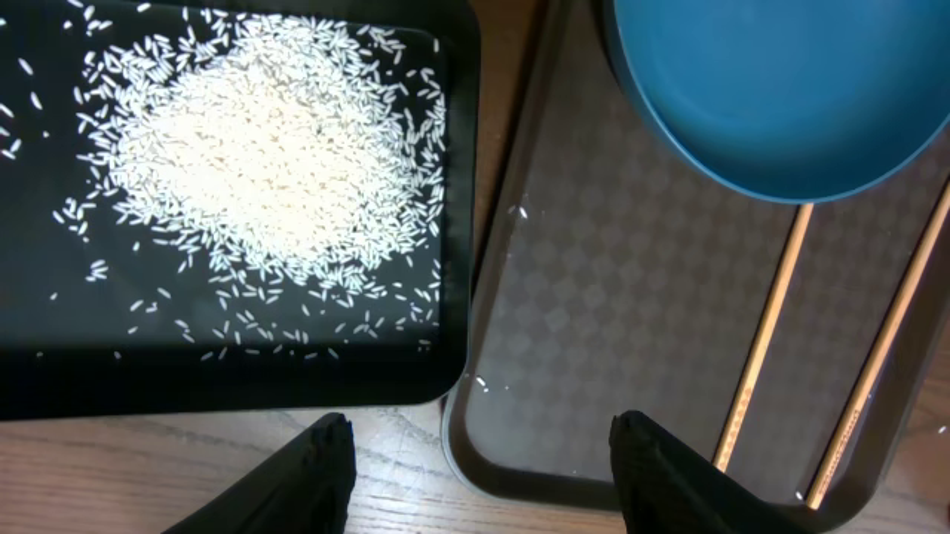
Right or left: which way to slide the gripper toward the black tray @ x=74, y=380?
left

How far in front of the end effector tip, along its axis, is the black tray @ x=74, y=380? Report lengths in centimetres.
10.7 cm.

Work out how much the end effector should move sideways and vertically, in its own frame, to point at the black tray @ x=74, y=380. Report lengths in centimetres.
19.0 cm to the left, then 7.4 cm down.

